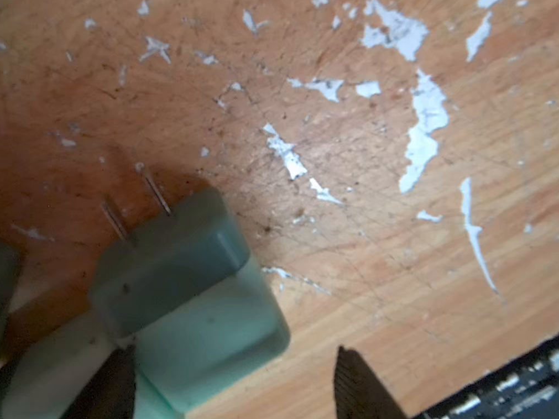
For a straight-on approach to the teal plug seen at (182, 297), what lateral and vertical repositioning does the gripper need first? Left by 12mm, up by 16mm
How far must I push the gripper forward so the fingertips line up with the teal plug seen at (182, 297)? 6mm
